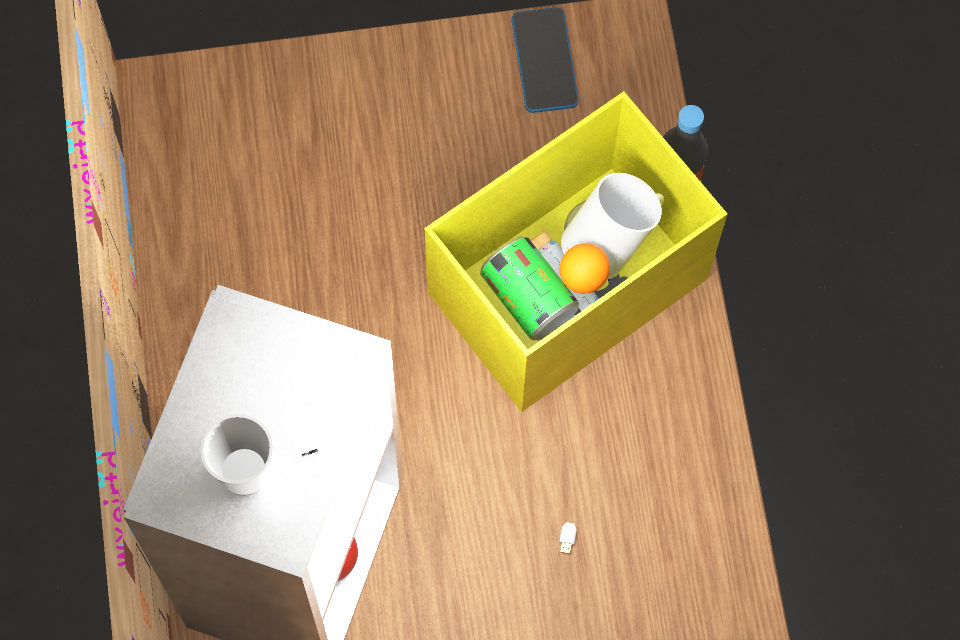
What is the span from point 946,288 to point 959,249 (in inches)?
2.80

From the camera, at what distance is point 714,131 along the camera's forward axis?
3.611 meters

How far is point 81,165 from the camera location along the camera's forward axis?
8.095ft

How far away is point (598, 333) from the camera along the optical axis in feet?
8.903

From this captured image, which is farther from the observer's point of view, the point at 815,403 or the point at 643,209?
the point at 815,403

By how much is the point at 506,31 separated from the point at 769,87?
0.801m

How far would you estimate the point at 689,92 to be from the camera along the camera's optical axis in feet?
11.923

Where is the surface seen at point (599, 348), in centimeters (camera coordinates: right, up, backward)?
(14.9, -3.6, -278.0)

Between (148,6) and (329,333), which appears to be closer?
(329,333)

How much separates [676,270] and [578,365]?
7.10 inches

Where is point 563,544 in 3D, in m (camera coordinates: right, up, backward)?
(0.102, -0.275, -2.726)

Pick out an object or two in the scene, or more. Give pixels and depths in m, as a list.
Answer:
- can (529, 288): 2.667 m
- mug (616, 219): 2.780 m

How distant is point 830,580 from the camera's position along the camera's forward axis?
336.4 centimetres

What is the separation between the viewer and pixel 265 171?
2897 millimetres

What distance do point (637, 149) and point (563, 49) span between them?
252 mm

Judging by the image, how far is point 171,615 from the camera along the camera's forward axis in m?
2.700

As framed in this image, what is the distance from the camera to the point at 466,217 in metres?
2.682
